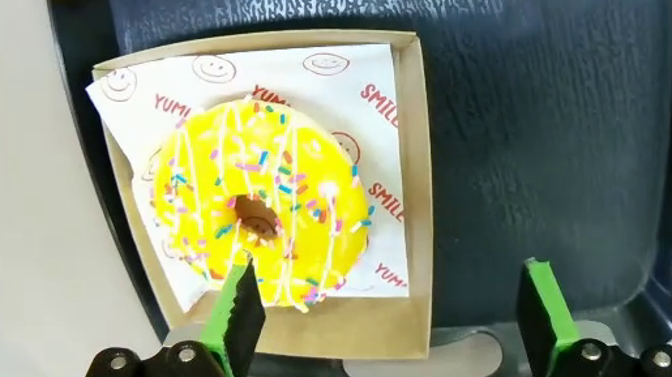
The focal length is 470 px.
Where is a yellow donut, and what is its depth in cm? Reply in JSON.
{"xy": [245, 151], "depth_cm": 17.1}
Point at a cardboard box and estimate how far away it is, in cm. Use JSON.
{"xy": [342, 328], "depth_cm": 20.6}
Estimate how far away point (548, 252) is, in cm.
21.5
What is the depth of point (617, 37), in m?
0.18
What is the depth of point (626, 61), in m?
0.18
